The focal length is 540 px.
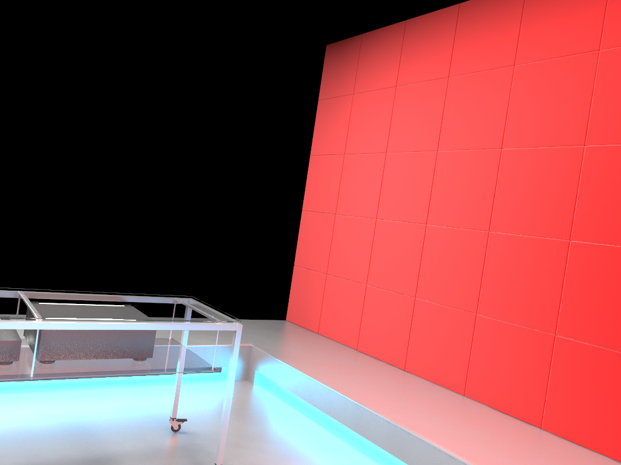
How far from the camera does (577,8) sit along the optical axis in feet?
9.56

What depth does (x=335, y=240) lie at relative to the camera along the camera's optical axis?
4397mm

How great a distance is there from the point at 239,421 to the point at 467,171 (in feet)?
6.66

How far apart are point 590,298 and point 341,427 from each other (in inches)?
59.6

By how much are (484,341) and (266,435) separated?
136 cm

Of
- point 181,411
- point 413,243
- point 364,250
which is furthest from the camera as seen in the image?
point 364,250

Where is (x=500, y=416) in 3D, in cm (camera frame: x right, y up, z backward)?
(103, -100, -293)

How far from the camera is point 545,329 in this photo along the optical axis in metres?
2.86

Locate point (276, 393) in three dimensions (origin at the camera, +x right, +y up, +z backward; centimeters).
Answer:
(-22, -106, -355)

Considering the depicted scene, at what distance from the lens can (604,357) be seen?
260 centimetres

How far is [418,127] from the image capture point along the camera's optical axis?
3783 millimetres

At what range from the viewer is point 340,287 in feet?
14.0

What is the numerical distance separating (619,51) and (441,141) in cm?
116

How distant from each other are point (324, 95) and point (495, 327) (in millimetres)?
2587

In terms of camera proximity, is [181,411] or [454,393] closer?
[181,411]

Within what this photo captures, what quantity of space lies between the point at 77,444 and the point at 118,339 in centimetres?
68

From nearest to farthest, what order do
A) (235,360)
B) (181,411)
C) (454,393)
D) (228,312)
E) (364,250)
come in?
(235,360)
(181,411)
(454,393)
(364,250)
(228,312)

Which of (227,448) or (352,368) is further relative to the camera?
(352,368)

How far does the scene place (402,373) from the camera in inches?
140

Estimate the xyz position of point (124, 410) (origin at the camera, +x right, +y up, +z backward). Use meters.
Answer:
(-1.00, -0.96, -2.89)

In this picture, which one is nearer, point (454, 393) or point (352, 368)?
point (454, 393)

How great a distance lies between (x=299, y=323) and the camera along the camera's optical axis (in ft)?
15.3

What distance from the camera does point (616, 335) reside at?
8.43ft
